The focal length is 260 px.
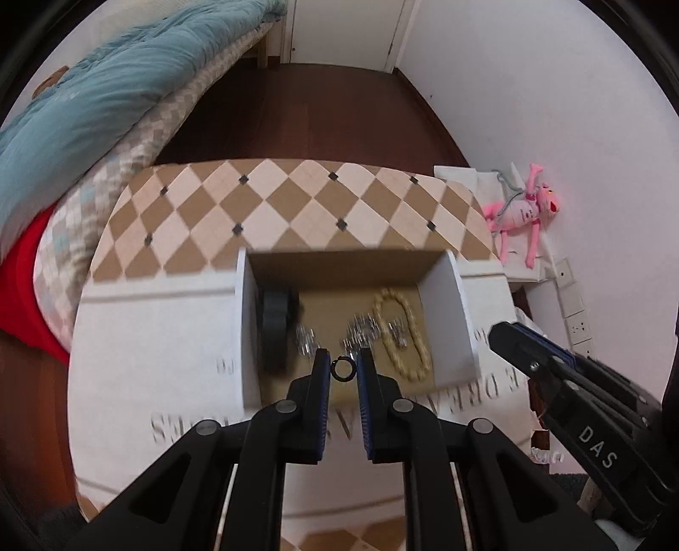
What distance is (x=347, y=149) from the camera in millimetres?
1055

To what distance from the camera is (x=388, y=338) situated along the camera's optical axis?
25.0 cm

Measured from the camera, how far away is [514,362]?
117 mm

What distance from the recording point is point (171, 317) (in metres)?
0.224

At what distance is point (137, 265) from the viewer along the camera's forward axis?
0.777ft

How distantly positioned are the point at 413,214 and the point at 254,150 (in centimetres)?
93.7

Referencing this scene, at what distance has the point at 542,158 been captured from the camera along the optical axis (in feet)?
1.968

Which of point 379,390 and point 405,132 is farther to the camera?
point 405,132

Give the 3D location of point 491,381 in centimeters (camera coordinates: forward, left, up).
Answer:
(25.0, -17.2, -10.7)

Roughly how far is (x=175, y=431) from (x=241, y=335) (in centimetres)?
13.6

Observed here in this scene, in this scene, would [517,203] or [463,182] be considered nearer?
[517,203]

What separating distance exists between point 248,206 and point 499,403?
381 mm

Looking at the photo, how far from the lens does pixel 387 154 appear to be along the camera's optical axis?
109.2cm

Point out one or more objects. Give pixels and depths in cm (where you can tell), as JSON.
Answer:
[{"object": "small black ring", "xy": [343, 368]}, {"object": "white printed sheet", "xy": [148, 339], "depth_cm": 21.0}, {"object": "dark wooden floor", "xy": [296, 110], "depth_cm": 114.6}, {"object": "blue quilt", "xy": [110, 85]}, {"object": "diamond-patterned table", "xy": [271, 198], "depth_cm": 30.1}, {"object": "pink plush toy", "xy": [524, 211], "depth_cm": 63.4}]

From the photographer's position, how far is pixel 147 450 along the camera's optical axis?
163 mm

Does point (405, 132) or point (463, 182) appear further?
point (405, 132)

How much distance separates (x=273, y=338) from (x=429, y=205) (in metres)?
0.277

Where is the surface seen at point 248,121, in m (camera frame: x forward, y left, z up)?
(1.055, 0.467, 0.838)
